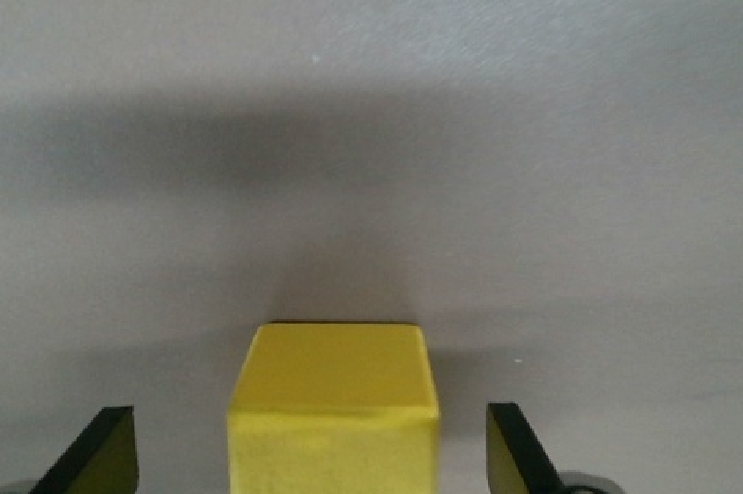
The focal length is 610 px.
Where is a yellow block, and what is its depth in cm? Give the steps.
Position in the image: (336, 406)
Opposite edges: (229, 446), (436, 446)
Apparent span = 436 - 229 = 207 px
Real span ≈ 4.8 cm
Distance from the camera = focal length · real span / apparent span = 610 · 4.8 / 207 = 14.1 cm
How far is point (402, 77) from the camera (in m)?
0.168
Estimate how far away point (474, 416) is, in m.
0.189
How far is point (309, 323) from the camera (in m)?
0.185
